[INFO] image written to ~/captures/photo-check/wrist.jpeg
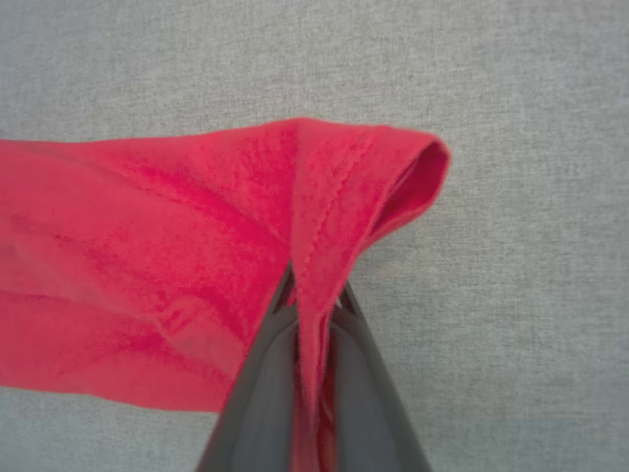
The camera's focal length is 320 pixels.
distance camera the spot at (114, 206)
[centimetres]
15.4

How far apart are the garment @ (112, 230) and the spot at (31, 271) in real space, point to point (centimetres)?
5.2

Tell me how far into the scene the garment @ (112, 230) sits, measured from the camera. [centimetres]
15.4

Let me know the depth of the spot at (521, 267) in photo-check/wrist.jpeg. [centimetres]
13.0

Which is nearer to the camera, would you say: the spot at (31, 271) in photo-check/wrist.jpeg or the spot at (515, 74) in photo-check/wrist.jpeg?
spot at (515, 74) in photo-check/wrist.jpeg

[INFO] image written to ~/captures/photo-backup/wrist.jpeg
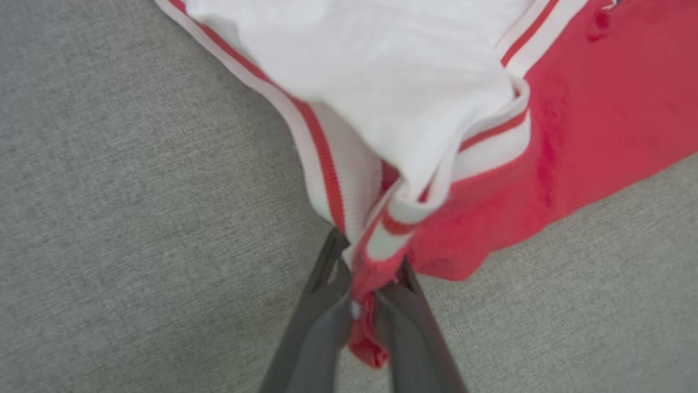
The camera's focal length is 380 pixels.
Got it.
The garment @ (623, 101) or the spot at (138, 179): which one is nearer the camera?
spot at (138, 179)

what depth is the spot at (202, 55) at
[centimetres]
13.9

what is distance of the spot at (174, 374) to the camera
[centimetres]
13.2

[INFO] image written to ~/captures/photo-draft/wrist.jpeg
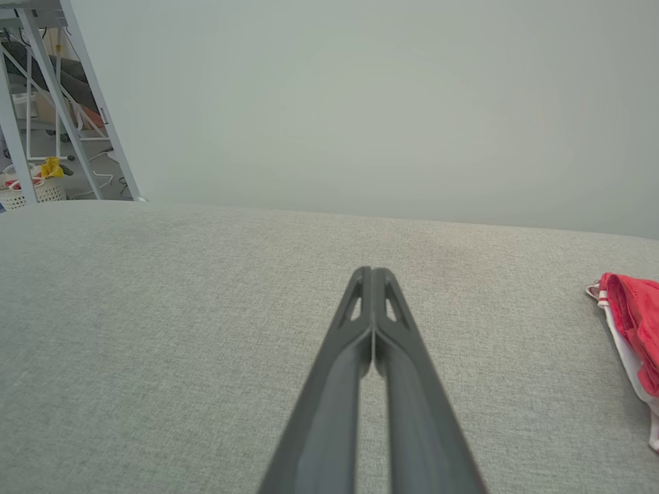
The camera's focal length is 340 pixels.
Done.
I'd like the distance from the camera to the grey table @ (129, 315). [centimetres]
31.4

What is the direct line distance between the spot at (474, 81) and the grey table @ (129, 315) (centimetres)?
55.9

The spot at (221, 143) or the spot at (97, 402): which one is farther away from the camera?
spot at (221, 143)

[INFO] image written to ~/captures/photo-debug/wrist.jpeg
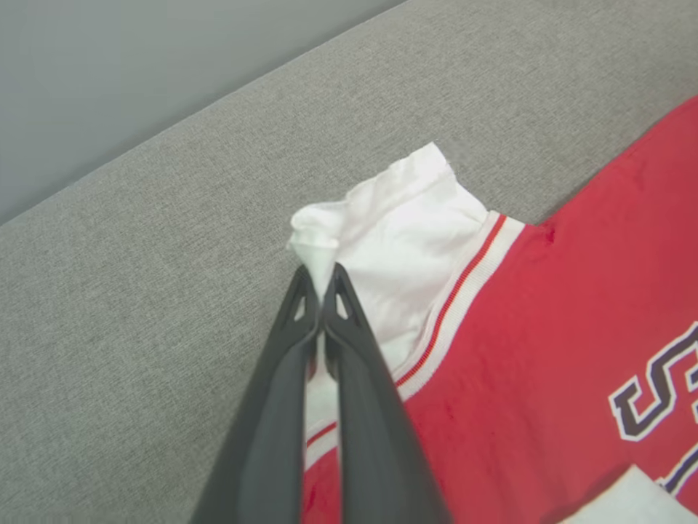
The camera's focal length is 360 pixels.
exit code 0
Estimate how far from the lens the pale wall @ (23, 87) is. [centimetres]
30.4

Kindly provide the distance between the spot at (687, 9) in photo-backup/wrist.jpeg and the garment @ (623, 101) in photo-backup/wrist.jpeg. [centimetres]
6.3

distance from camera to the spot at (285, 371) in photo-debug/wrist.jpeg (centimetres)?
6.9

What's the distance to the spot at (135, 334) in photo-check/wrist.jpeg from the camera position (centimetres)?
15.7

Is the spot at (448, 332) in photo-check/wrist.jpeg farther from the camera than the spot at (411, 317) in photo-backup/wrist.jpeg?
Yes

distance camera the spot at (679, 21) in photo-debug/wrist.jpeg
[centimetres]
28.0

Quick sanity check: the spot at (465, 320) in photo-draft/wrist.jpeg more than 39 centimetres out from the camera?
No

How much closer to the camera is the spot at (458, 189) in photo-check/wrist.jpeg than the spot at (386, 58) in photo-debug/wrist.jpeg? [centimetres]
12.4

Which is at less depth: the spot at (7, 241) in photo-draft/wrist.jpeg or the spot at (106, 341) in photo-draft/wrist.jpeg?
spot at (106, 341) in photo-draft/wrist.jpeg

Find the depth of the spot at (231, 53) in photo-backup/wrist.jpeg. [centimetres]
13.5

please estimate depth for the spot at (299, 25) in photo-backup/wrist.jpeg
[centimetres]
13.1

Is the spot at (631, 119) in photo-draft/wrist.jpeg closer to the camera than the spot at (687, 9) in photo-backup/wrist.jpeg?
No

